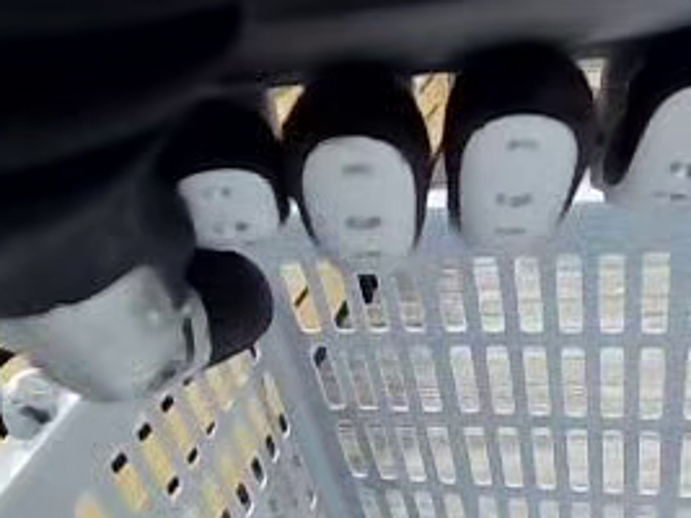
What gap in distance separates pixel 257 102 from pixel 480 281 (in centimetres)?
24.7

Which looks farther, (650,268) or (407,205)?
(650,268)

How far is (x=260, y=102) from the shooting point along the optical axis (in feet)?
0.30

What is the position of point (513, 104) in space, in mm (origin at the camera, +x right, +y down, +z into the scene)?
(17, -15, 77)

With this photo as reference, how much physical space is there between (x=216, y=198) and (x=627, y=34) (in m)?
0.05

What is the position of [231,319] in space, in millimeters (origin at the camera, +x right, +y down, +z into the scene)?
(-16, 9, 111)

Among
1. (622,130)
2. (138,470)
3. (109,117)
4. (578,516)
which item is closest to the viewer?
(109,117)

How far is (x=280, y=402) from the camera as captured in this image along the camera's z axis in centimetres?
35.1

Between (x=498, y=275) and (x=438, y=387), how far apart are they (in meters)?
0.06

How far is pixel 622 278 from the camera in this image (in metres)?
0.28

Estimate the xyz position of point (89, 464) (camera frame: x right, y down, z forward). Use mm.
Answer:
(-76, 61, 233)

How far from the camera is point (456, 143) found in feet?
0.28

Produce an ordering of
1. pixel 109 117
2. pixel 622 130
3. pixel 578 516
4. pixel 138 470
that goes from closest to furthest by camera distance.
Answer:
pixel 109 117
pixel 622 130
pixel 138 470
pixel 578 516

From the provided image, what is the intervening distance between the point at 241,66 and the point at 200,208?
18mm

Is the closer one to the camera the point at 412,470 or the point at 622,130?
the point at 622,130

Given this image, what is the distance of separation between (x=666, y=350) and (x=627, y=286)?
0.03 metres

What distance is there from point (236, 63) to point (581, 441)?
12.53 inches

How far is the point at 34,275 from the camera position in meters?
0.07

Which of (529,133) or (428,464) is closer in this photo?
(529,133)

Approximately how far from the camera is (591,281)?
281 millimetres

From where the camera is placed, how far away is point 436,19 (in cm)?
7.7

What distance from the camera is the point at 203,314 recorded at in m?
0.10

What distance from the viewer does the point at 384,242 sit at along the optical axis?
0.09 m
